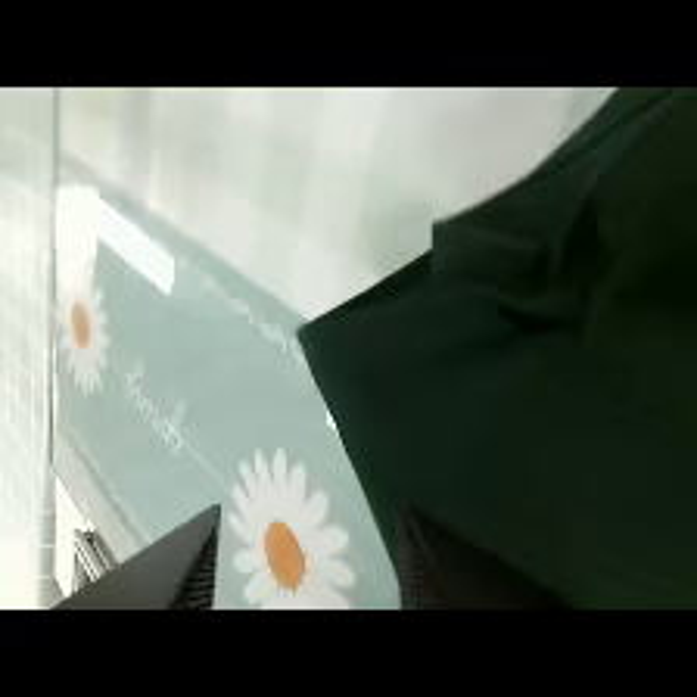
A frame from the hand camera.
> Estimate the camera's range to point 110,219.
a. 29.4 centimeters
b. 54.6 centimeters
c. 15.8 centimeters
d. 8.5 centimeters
b. 54.6 centimeters
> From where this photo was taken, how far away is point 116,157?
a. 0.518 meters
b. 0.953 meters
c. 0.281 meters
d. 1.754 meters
a. 0.518 meters
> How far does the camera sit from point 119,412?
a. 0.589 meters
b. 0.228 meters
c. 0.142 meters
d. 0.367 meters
a. 0.589 meters
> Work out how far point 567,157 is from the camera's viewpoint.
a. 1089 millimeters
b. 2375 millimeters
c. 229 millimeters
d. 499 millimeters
c. 229 millimeters
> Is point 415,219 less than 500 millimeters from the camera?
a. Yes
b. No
a. Yes
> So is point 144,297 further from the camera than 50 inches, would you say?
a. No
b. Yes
a. No
